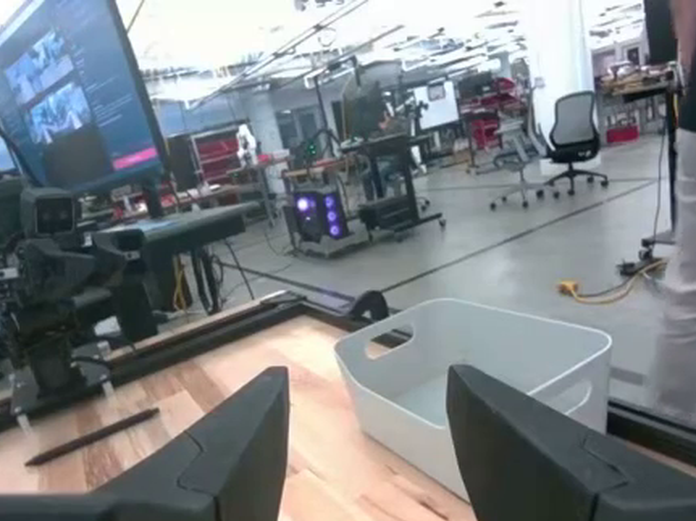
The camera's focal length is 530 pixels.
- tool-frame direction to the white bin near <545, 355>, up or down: Down
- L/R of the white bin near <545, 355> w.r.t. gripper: Right
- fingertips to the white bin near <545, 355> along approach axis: 279 mm
